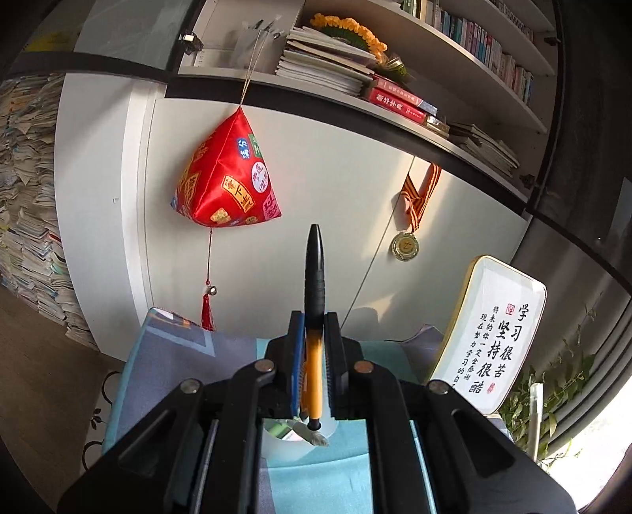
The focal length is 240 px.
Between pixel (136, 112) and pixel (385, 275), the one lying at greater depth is pixel (385, 275).
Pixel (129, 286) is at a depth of 420 mm.
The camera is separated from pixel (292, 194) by 442 mm.
